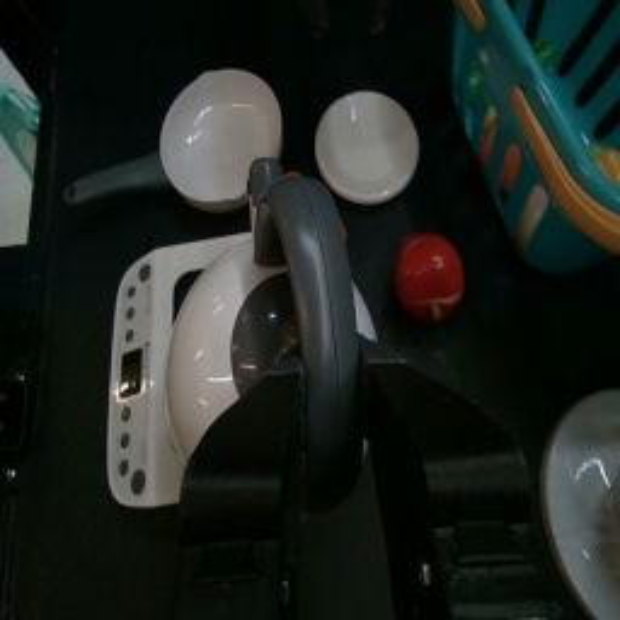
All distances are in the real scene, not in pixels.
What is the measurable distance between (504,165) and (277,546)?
0.29 metres

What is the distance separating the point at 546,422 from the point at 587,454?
0.03m

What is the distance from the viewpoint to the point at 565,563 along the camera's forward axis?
0.828 ft

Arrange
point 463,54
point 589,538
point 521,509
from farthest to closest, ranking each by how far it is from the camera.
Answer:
1. point 463,54
2. point 589,538
3. point 521,509

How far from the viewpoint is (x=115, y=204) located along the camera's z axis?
37.0 cm

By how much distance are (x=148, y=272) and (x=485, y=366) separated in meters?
0.28

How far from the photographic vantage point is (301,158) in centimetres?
36.6

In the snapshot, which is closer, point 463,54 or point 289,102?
point 463,54

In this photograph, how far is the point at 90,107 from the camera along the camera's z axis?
0.41 meters

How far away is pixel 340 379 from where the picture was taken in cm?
11.6

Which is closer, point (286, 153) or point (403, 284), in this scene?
point (403, 284)

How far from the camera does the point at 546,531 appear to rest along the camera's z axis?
263mm

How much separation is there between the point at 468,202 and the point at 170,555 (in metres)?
0.33

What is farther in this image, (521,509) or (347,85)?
(347,85)

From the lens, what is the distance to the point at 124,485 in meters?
0.27

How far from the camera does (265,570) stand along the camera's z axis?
6.7cm

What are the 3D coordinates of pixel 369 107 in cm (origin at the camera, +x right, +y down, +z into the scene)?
(5.5, -14.5, 36.5)

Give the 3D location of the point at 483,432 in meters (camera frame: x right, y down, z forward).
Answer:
(0.036, 0.019, 0.079)

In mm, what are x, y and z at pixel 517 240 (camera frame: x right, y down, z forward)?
(166, -41, 306)

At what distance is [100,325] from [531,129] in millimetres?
345

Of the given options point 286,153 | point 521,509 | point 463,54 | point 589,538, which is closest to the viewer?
point 521,509

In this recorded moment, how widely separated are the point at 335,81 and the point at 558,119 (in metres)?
0.24

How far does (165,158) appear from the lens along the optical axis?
1.131ft
